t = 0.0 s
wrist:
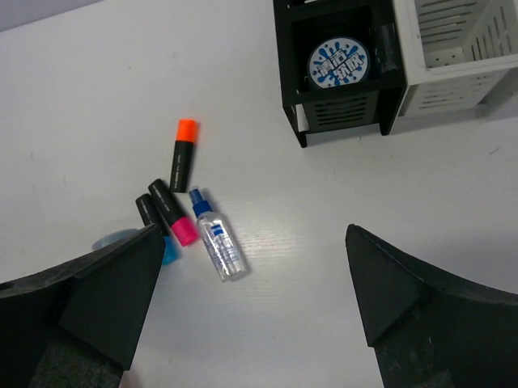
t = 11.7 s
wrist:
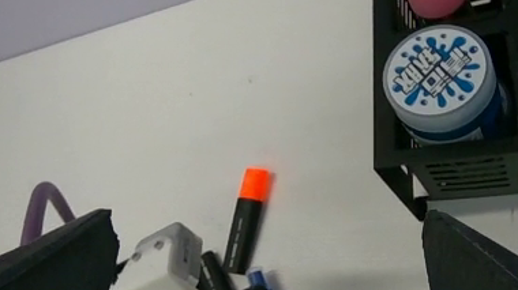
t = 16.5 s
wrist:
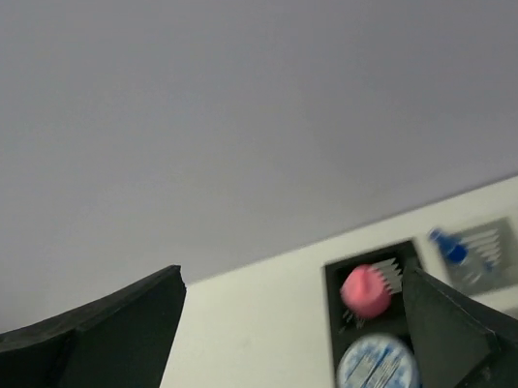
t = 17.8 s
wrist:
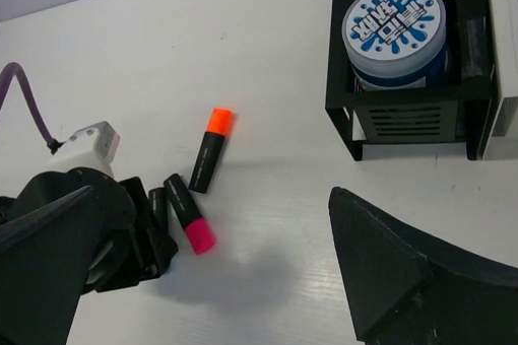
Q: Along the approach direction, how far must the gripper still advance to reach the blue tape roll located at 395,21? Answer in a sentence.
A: The approach depth from the fingertips to the blue tape roll located at 395,21 is about 0.147 meters.
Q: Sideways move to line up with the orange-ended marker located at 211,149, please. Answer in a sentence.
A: Lining my fingers up with the orange-ended marker located at 211,149 takes a sideways move of 0.016 meters to the left.
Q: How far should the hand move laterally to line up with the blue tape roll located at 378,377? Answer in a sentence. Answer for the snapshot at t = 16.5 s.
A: The side-to-side move that centers the gripper on the blue tape roll located at 378,377 is 0.064 meters to the right.
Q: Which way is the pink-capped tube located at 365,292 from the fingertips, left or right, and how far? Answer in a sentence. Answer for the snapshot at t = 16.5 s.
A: The left/right gap between the gripper fingers and the pink-capped tube located at 365,292 measures 0.062 meters to the right.
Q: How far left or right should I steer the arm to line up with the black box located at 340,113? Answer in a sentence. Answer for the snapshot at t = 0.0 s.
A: To line the gripper up with the black box located at 340,113, it needs to move 0.083 meters to the right.
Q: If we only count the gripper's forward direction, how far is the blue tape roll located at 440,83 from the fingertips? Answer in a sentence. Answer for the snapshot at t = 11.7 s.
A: Only counting the approach direction, the blue tape roll located at 440,83 is forward of the fingertip plane by 0.150 meters.
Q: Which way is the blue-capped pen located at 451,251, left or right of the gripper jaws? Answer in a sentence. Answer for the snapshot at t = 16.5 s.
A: Relative to the gripper, the blue-capped pen located at 451,251 is on the right.
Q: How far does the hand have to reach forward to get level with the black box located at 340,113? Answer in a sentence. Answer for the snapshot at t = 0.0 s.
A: The forward offset of the black box located at 340,113 from the gripper's fingertips along the approach axis is 0.200 meters.
